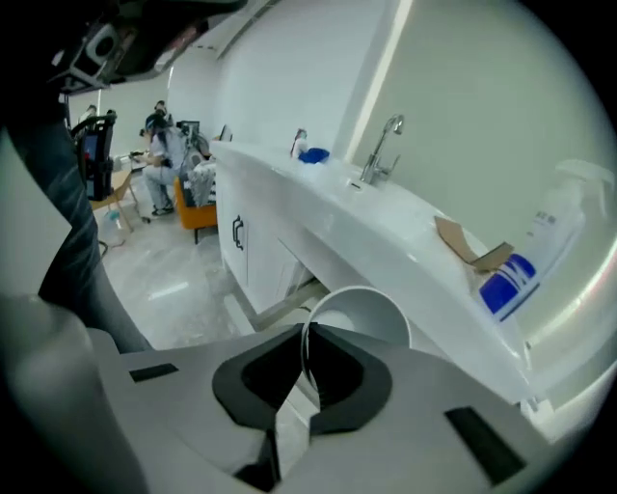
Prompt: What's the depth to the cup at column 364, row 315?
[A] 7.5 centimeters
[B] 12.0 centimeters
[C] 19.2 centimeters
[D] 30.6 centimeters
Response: B

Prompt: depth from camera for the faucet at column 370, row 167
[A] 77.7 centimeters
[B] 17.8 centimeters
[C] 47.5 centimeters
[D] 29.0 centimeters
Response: C

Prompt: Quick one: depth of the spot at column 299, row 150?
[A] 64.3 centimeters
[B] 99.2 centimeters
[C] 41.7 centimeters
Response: A

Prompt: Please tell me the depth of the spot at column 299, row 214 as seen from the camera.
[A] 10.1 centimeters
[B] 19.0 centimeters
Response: B

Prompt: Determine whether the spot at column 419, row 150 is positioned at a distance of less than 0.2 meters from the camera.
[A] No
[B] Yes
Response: A

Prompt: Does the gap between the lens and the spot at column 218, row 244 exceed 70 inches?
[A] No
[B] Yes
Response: A

